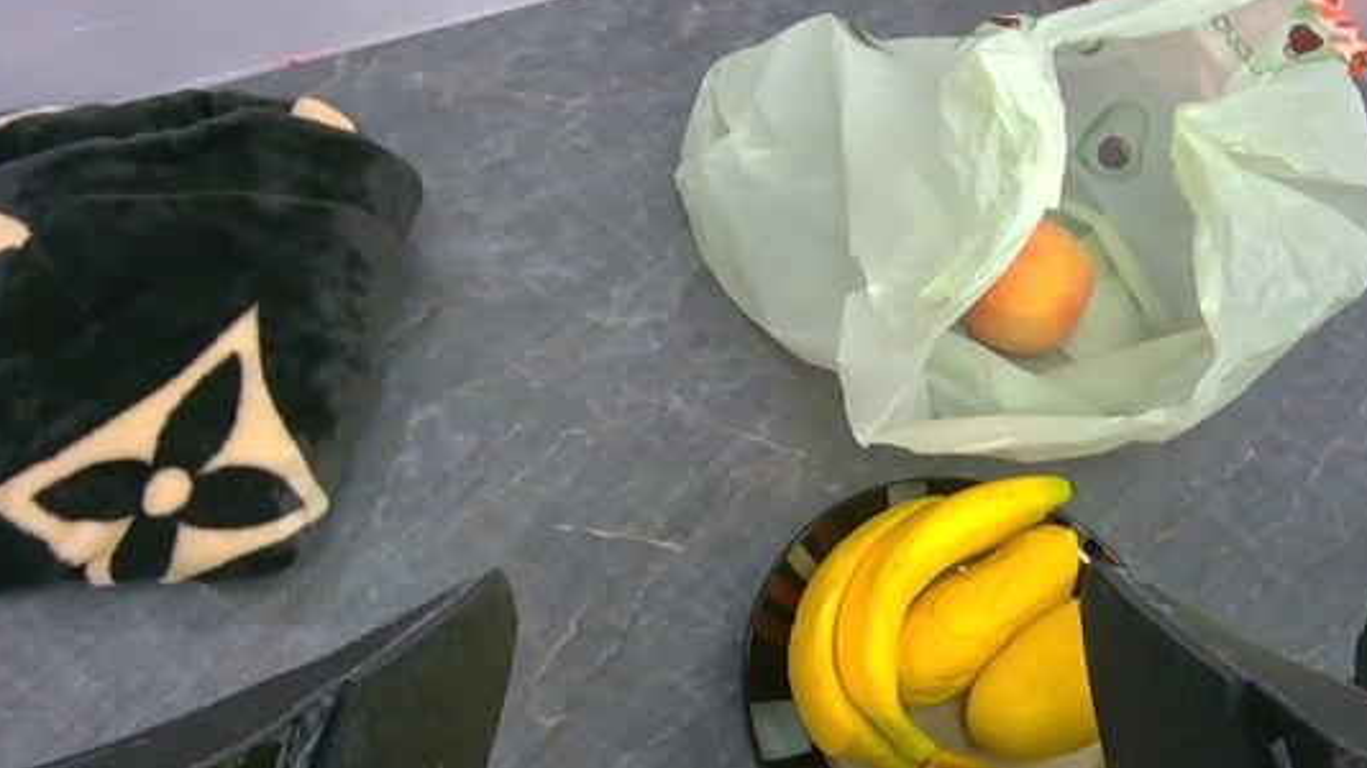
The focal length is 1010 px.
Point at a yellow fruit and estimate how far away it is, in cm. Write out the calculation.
Location: (958, 625)
Opposite edges: (952, 576), (1010, 641)
Span in pixels = √((1010 - 952)² + (641 - 576)²) = 87 px
True span ≈ 4.1 cm
Distance = focal length · true span / span in pixels = 1010 · 4.1 / 87 = 47.6 cm
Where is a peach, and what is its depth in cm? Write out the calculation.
Location: (1032, 308)
Opposite edges: (997, 349), (1081, 246)
Span in pixels = √((1081 - 997)² + (349 - 246)²) = 133 px
True span ≈ 7.5 cm
Distance = focal length · true span / span in pixels = 1010 · 7.5 / 133 = 57.0 cm
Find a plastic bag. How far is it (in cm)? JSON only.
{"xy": [861, 177], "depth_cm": 47.2}
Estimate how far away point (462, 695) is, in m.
0.126
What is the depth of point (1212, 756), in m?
0.101
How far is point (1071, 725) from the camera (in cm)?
44.7
